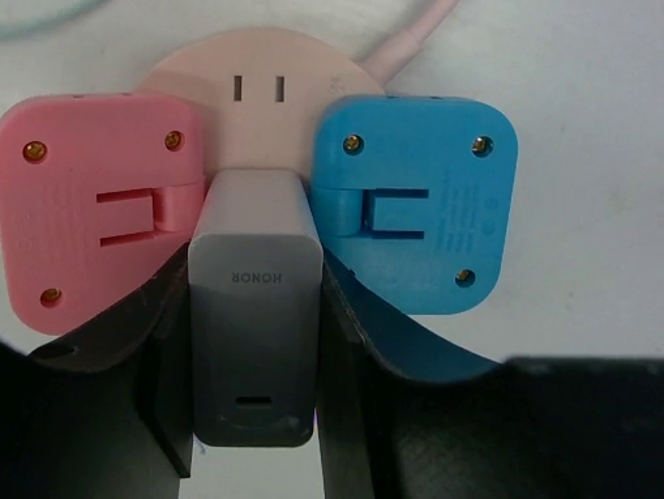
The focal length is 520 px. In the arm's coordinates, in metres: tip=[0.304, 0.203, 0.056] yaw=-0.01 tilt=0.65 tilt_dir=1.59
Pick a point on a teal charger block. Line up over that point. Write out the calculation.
Teal charger block: at (414, 173)
Spot straight below the gripper: (256, 255)
Offset right in the picture ~ 0.044 m
Offset up in the picture ~ 0.024 m
Picture right, in the arm's axes = (cos(yaw), sin(yaw)) = (cos(-0.01), sin(-0.01)) = (1.000, -0.010)
Picture up, in the arm's axes = (-sin(yaw), cos(yaw)) = (0.010, 1.000)
Move = offset right * picture right + offset up * picture up = 0.044 * (1.000, -0.010) + 0.024 * (0.010, 1.000) = (0.044, 0.024) m
Target = tip + move = (0.304, 0.203) + (0.044, 0.024) = (0.348, 0.227) m
Length of the move = sqrt(0.044**2 + 0.024**2) = 0.050 m
Lined up already (within 0.02 m)? 0.050 >= 0.02, so no
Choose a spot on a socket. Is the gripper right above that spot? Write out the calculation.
Socket: at (260, 86)
Spot straight below the gripper: (256, 255)
Offset right in the picture ~ 0.002 m
Offset up in the picture ~ 0.048 m
Picture right, in the arm's axes = (cos(yaw), sin(yaw)) = (cos(-0.01), sin(-0.01)) = (1.000, -0.010)
Picture up, in the arm's axes = (-sin(yaw), cos(yaw)) = (0.010, 1.000)
Move = offset right * picture right + offset up * picture up = 0.002 * (1.000, -0.010) + 0.048 * (0.010, 1.000) = (0.002, 0.048) m
Target = tip + move = (0.304, 0.203) + (0.002, 0.048) = (0.306, 0.251) m
Length of the move = sqrt(0.002**2 + 0.048**2) = 0.048 m
Lined up (within 0.02 m)? 0.048 >= 0.02, so no
